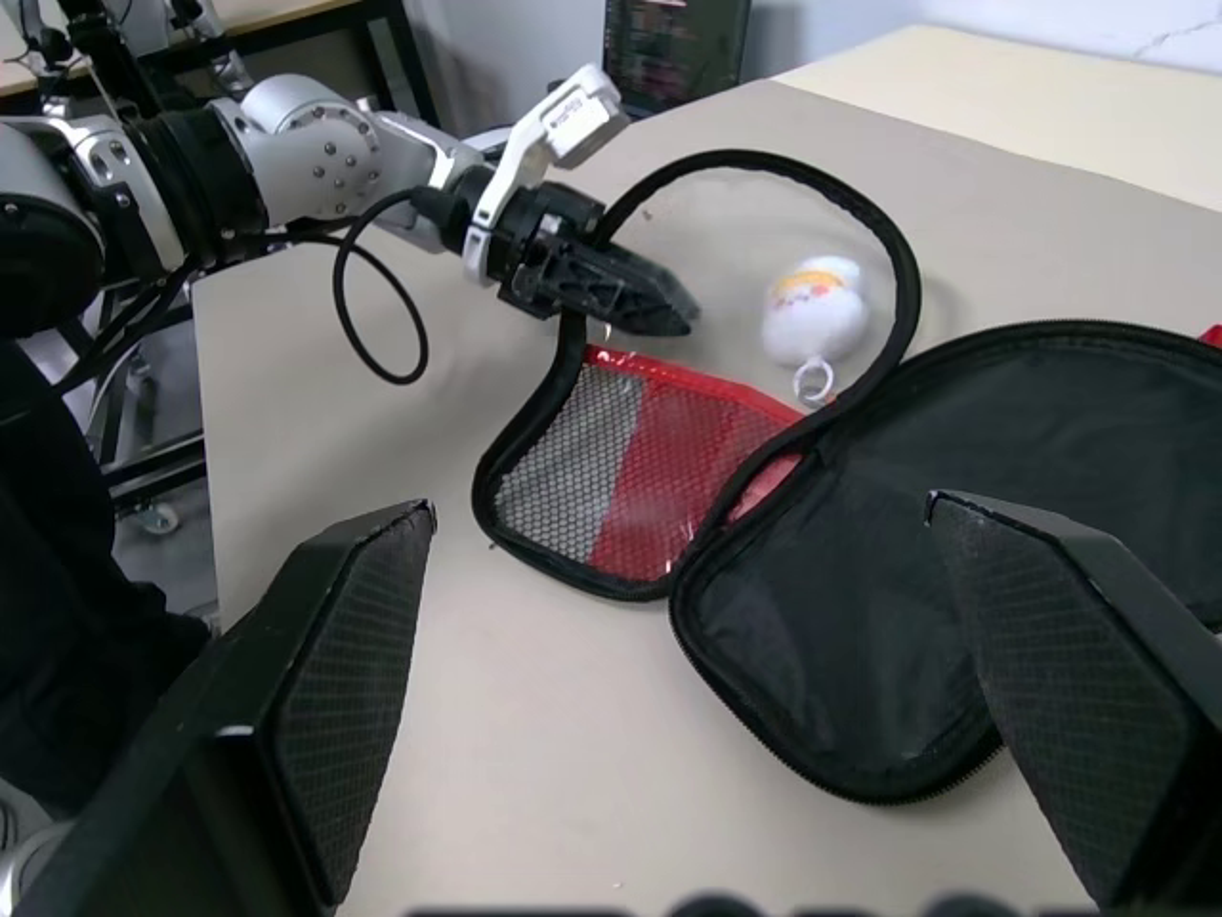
> Does the width of the small white plush charm exceed 9 cm?
No.
> How much distance separates the camera from the small white plush charm (cm)?
The photo places the small white plush charm at a depth of 39.1 cm.
